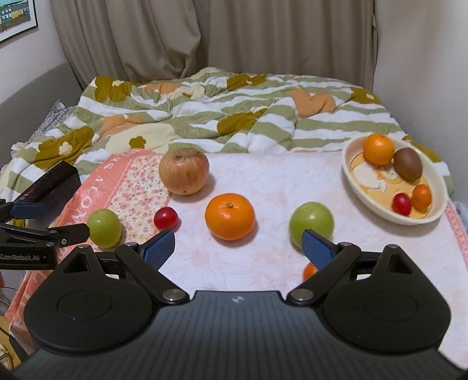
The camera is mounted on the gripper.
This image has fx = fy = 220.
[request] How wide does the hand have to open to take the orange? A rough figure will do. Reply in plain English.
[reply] Approximately 6 centimeters.
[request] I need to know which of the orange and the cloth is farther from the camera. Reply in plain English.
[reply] The cloth is farther.
